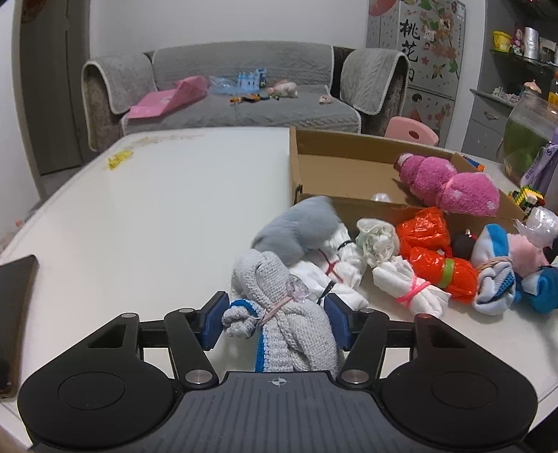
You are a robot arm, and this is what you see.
Question: what depth is the spot at pixel (463, 237) at
Report lengths in cm. No need to be exact. Reply in plain English.
Answer: From the lens, the spot at pixel (463, 237) is about 23 centimetres away.

Question: Estimate the real-world distance between the spot at pixel (103, 108) and the spot at pixel (470, 99). Report lengths in cm. No need to be exact. Reply in plain English.
Answer: Measured point to point, the spot at pixel (103, 108) and the spot at pixel (470, 99) are 196 centimetres apart.

Question: Find the distance between the spot at pixel (470, 99) and the camera. Report lengths in cm. No need to be exact. Reply in plain English.
Answer: The distance from the camera to the spot at pixel (470, 99) is 112 centimetres.

Question: So which is further, the spot at pixel (216, 282) or the spot at pixel (117, 243)? Reply in plain English.
Answer: Checking the spot at pixel (216, 282) against the spot at pixel (117, 243), the farther from the camera turns out to be the spot at pixel (117, 243).

Question: In three-dimensional space, how far apart are the spot at pixel (463, 237) and the spot at pixel (83, 61), in cm? No need to be exact. Reply in plain English.
Answer: From the spot at pixel (463, 237) to the spot at pixel (83, 61) it is 216 centimetres.

Question: How distant is the spot at pixel (117, 243) from the spot at pixel (483, 178), in cm? No need to be exact. Reply in plain English.
Answer: The distance from the spot at pixel (483, 178) to the spot at pixel (117, 243) is 42 centimetres.

Question: Is the spot at pixel (483, 178) more distant from the camera than 50 centimetres? Write 1 for yes and 0 for no.
Answer: 0

